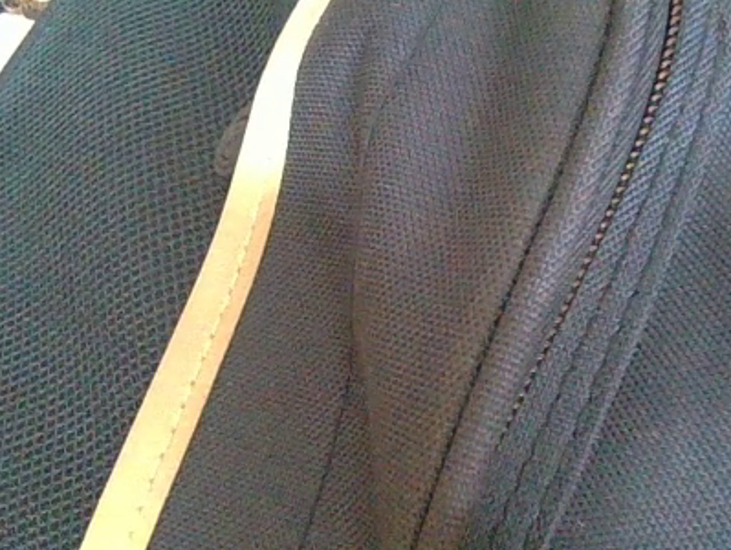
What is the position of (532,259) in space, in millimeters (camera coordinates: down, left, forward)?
(-2, -19, 81)

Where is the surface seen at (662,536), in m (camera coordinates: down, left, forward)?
(0.032, -0.036, 0.084)

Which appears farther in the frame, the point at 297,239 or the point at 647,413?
the point at 297,239

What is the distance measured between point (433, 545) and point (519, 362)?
22 mm

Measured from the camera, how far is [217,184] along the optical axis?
137mm

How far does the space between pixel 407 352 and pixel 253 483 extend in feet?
0.117

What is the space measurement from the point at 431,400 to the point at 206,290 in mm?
53

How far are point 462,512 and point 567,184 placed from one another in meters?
0.038

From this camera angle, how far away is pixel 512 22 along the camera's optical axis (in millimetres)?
101

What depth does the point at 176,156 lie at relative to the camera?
0.467 ft

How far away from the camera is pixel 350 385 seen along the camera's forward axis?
0.105m

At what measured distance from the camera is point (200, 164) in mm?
140

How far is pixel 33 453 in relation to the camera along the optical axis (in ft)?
0.406

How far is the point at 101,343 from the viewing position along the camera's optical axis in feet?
0.425

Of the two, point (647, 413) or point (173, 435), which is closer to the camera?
point (647, 413)

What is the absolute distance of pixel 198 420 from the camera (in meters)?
0.114

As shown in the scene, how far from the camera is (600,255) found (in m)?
0.082

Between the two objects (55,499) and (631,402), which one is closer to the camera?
(631,402)

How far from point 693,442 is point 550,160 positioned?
3.9cm

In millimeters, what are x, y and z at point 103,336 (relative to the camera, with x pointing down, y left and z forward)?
(11, 47, 130)
